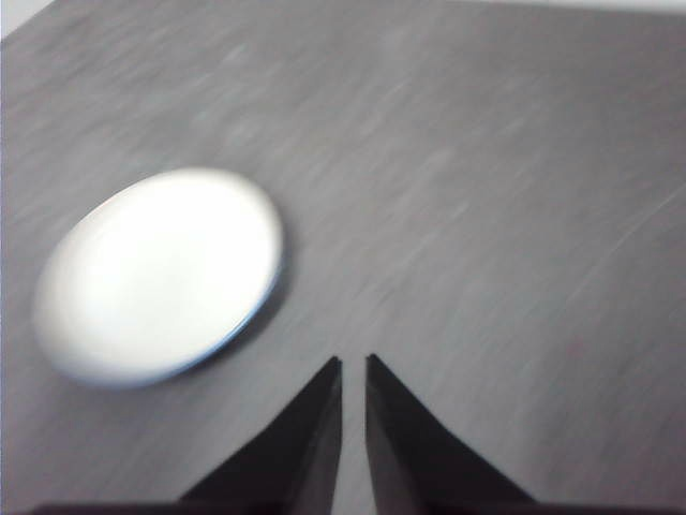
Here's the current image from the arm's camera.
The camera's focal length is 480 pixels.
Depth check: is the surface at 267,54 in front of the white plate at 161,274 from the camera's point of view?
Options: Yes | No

No

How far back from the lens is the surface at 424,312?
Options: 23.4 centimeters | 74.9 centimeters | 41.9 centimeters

41.9 centimeters

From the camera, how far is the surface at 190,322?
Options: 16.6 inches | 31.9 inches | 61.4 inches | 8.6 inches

16.6 inches

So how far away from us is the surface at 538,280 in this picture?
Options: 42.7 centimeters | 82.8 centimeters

42.7 centimeters

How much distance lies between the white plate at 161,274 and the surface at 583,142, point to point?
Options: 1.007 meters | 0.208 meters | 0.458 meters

0.458 meters

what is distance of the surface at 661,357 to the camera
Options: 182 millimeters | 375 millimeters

375 millimeters

